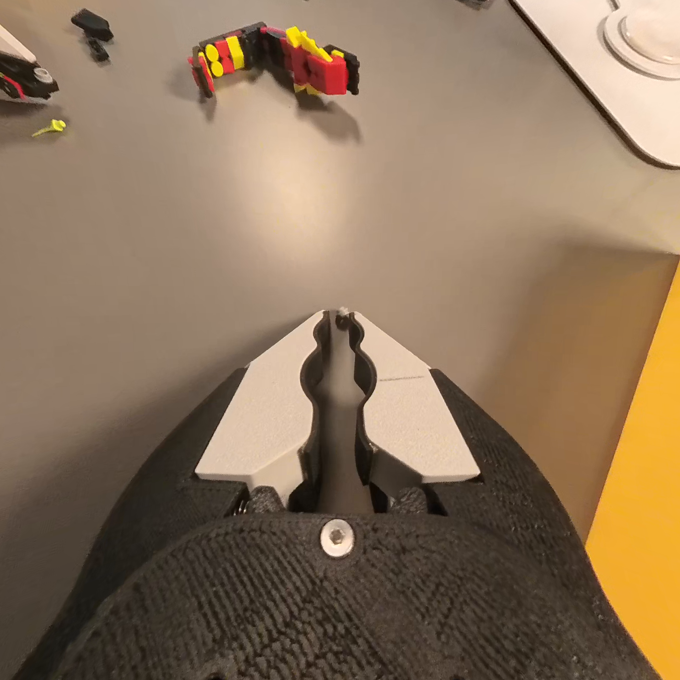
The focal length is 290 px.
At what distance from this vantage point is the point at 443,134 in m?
0.200

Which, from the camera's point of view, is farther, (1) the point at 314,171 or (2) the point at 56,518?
(1) the point at 314,171

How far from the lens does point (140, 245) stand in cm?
16.2

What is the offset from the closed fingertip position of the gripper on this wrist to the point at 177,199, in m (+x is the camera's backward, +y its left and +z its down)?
(-0.019, 0.097, -0.071)

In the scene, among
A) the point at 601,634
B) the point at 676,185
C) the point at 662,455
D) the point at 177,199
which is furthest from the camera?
the point at 676,185

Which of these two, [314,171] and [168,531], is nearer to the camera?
[168,531]

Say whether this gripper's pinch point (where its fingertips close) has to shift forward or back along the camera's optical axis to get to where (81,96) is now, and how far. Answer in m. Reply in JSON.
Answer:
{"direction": "forward", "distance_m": 0.037}

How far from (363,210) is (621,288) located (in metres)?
0.163

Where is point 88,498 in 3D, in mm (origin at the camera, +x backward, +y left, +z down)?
(-125, 110, 69)

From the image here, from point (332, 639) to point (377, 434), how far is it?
0.128 ft

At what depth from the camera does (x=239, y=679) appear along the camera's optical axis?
0.037 meters

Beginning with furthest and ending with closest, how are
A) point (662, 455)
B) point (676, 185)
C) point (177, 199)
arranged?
point (676, 185) → point (177, 199) → point (662, 455)

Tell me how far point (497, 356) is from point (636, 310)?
0.094 m

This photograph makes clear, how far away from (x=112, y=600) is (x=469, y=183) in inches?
9.34

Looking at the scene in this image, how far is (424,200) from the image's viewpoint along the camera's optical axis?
0.183m

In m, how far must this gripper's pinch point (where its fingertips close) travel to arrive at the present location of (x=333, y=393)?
0.042

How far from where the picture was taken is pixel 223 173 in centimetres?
18.0

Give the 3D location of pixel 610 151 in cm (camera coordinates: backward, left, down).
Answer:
(-20.5, -19.4, -13.6)

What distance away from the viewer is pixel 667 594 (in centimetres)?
9.4

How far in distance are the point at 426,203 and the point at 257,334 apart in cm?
13.4

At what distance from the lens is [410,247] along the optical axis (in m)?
0.172

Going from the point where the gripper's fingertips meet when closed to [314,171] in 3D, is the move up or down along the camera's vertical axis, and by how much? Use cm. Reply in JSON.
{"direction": "up", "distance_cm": 9.5}

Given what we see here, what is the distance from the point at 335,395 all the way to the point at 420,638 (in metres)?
0.107

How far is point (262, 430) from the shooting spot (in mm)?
75

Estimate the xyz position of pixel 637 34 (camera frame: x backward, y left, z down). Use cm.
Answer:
(-22.7, -23.7, -24.3)

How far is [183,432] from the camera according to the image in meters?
0.075

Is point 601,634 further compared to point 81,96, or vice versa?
point 81,96
